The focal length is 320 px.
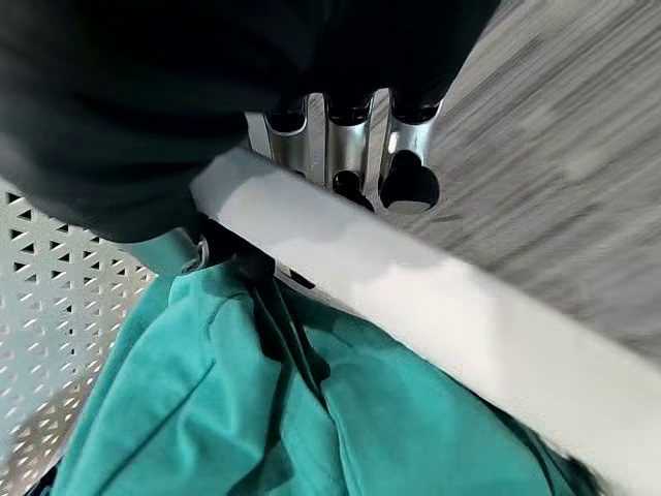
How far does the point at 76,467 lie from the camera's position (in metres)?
0.10

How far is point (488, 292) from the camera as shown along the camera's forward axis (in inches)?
2.71

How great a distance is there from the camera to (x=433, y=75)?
0.09m

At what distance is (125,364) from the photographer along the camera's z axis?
113mm

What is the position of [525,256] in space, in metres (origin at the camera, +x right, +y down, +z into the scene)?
(0.345, -0.009, 0.537)

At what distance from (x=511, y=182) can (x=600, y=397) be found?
0.58 metres

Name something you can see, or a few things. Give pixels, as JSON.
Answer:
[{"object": "teal cloth", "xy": [311, 404]}]

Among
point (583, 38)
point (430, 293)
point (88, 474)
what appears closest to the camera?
point (430, 293)

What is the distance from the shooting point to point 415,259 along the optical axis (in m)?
0.07

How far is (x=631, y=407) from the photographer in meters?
0.06

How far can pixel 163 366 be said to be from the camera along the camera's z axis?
4.28 inches

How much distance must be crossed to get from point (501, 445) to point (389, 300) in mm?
48

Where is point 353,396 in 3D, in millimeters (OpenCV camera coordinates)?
(12, 40, 98)

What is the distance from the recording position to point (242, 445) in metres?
0.10

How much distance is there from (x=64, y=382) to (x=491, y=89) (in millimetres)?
703

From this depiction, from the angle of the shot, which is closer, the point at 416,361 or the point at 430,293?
the point at 430,293

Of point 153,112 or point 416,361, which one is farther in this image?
point 416,361

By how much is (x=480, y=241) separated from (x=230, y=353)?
576mm
